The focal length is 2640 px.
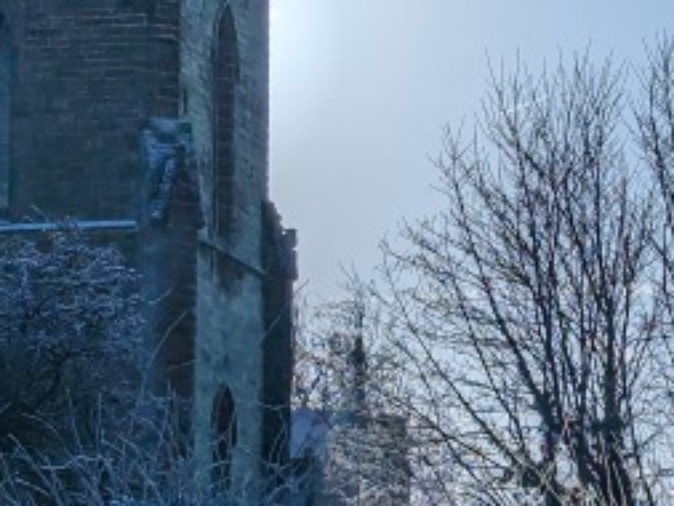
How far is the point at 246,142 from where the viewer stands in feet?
119

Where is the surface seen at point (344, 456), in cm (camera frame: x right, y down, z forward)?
(10, 251, 3265)

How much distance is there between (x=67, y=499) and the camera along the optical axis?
16.6 m

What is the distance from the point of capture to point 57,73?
33168mm

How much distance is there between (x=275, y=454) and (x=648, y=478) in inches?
288

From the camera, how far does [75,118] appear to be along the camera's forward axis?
108 ft

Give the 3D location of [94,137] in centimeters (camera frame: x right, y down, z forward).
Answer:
(-297, -143, 3286)

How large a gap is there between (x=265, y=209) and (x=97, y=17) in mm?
5020

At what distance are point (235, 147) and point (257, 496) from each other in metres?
18.5

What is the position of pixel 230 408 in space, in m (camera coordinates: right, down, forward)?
(-1.38, 2.03, 34.69)

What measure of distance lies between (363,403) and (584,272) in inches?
174

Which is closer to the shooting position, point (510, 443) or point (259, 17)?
point (510, 443)

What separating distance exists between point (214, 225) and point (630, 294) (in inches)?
237

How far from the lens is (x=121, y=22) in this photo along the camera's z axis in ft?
108

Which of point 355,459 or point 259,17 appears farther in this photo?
point 259,17

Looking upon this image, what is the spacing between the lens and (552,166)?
32.3 m

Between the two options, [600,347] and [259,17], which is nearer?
[600,347]

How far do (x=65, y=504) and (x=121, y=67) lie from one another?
60.5ft

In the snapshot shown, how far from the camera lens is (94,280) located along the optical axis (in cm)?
3039

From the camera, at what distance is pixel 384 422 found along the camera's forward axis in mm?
31825

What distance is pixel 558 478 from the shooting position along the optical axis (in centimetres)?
2638
